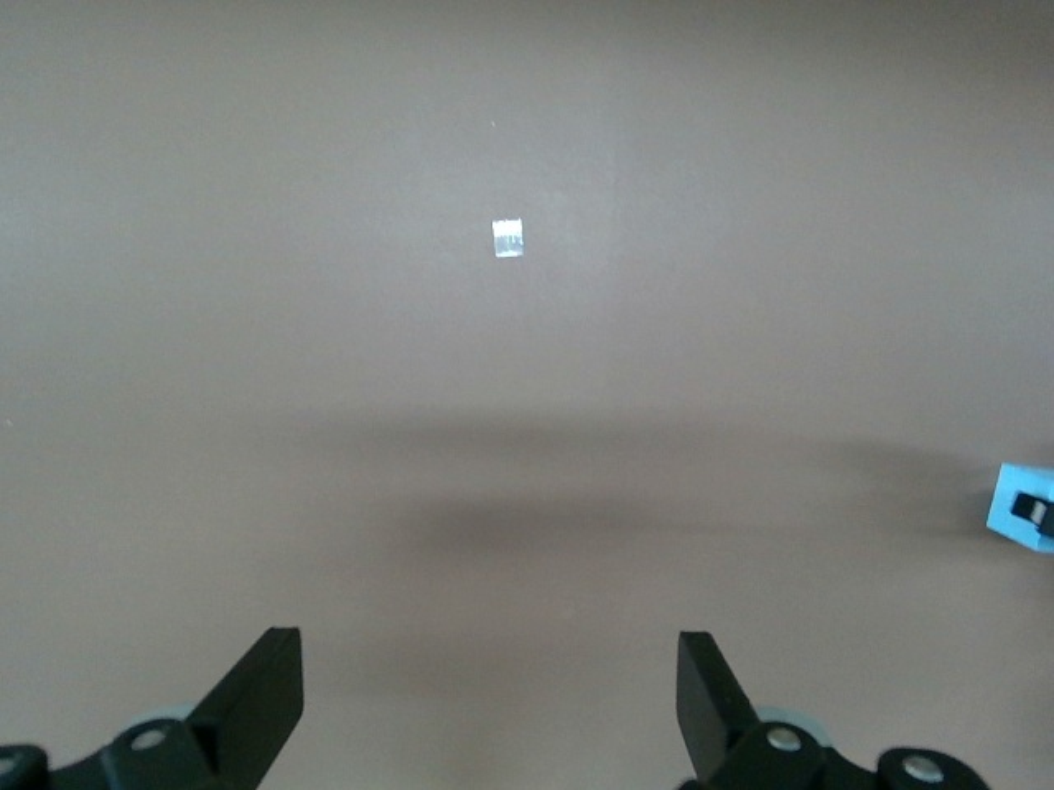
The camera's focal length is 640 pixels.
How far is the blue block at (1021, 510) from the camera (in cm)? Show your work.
Real size ≈ 6.8 cm
Endpoints: (1021, 466), (1021, 543)
Apparent size = 543 − 466 = 77 px
Distance = focal length × real size / apparent size = 640 × 6.8 / 77 = 56.5 cm
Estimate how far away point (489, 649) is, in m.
0.614
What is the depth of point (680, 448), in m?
0.578
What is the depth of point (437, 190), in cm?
53.5
